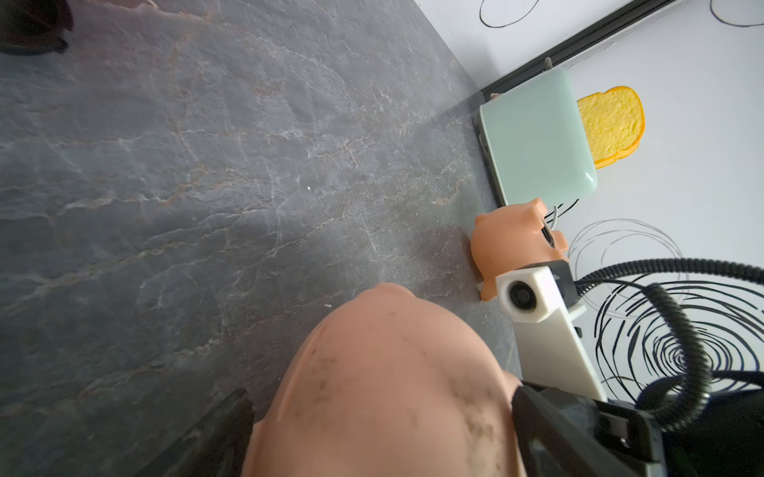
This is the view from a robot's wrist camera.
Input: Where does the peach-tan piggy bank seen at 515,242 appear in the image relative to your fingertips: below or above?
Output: Above.
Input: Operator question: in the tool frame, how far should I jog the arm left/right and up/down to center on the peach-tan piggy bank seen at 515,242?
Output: 6.3 inches to the right; 2.2 inches down.
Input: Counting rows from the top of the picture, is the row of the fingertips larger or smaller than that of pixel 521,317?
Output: Larger.
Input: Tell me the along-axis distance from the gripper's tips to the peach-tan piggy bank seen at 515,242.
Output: 8.6 inches.
